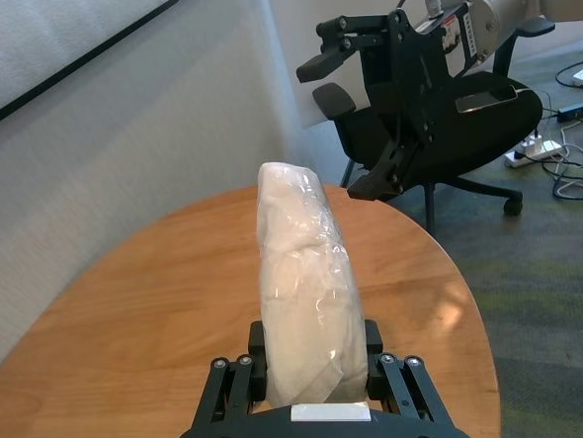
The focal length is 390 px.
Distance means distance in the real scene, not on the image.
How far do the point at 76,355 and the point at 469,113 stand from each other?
1.11 metres

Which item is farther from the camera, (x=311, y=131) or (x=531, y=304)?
(x=311, y=131)

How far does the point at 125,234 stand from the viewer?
0.71 metres

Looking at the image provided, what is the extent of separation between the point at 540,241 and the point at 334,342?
4.625ft

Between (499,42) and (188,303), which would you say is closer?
(499,42)

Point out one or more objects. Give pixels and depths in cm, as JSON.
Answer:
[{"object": "black office chair", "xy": [462, 145], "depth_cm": 103.0}]

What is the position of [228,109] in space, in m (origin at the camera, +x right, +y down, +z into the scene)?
(-0.162, -0.283, 1.002)

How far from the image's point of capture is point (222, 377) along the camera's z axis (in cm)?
13.4

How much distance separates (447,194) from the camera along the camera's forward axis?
159.4 centimetres

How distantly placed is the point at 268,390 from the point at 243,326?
30.3 centimetres

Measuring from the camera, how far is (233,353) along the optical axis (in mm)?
409

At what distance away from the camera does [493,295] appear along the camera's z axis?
47.31 inches

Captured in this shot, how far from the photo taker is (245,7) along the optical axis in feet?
3.51

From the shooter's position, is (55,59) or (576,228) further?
(576,228)

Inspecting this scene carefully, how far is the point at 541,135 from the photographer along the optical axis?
1.64m

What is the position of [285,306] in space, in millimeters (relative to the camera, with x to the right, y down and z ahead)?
(-2, 33, 146)

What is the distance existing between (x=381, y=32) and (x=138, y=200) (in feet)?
2.05

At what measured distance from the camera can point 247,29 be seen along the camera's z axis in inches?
42.57
